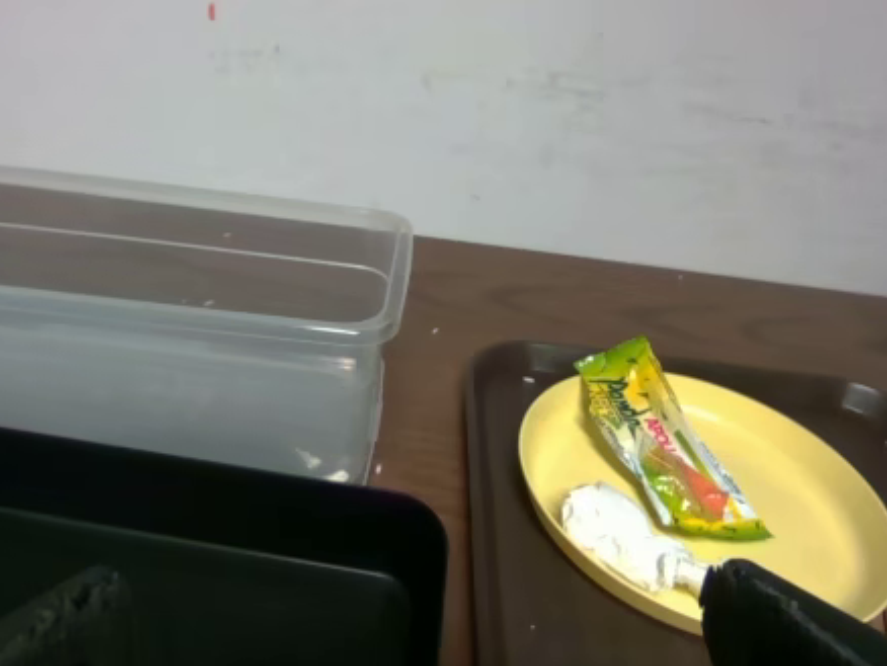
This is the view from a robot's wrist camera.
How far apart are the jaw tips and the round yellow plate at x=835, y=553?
31.0 centimeters in a straight line.

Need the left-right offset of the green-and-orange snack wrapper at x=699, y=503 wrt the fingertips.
Looks like 14.1 centimeters right.

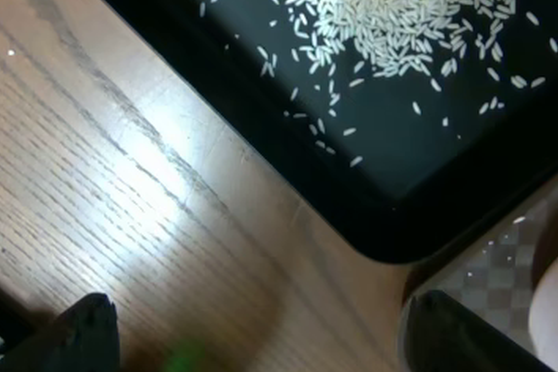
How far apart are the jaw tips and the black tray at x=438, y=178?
17.1 centimeters in a straight line.

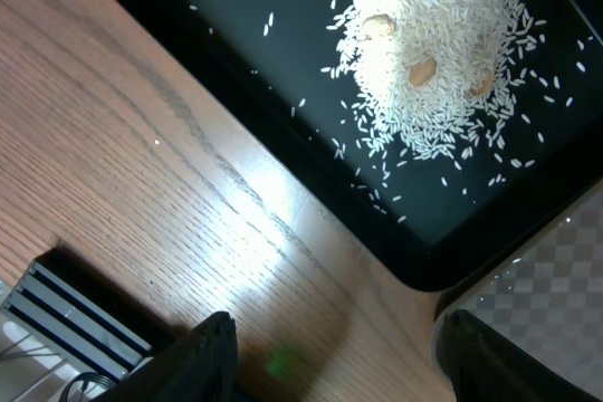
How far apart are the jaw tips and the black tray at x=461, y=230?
17.1 centimeters in a straight line.

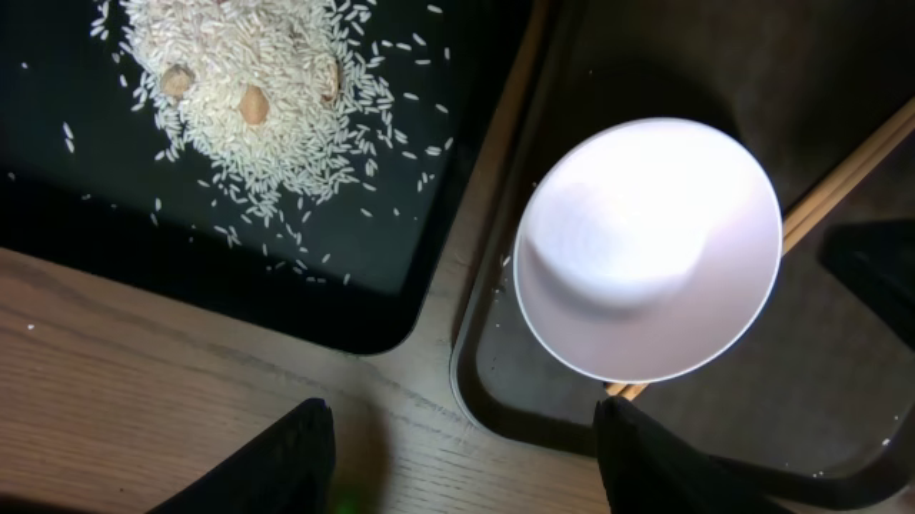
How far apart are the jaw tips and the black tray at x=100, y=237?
23.2 centimeters in a straight line.

